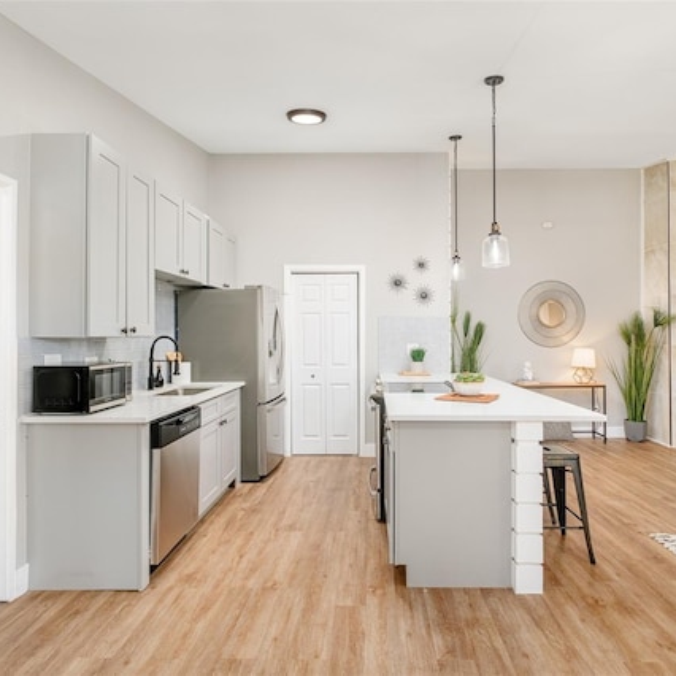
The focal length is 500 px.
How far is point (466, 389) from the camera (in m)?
3.07
